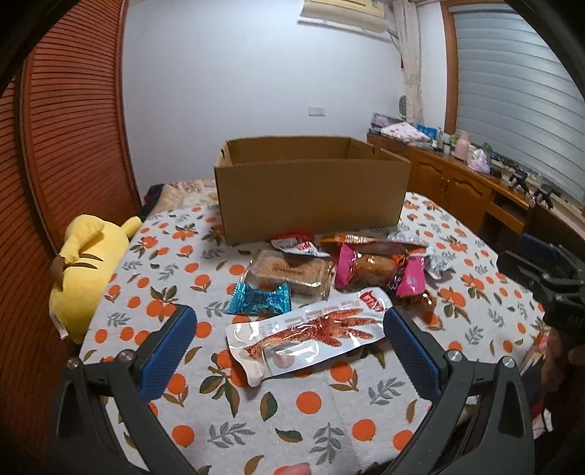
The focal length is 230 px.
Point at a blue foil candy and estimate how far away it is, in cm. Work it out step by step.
Pixel: (248, 300)
Edges: (231, 298), (290, 299)
Apparent size = √((290 − 231)² + (299 − 298)²) = 59 px
Real size ≈ 6.4 cm
Distance = focal length × real size ÷ apparent size = 230 × 6.4 ÷ 59 = 24.9 cm
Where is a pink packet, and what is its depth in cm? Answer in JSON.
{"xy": [413, 282], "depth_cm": 22.2}
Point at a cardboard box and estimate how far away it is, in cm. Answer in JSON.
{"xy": [277, 185], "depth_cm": 29.1}
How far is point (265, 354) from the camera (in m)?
0.174
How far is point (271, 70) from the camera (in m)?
1.587
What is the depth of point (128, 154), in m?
0.915
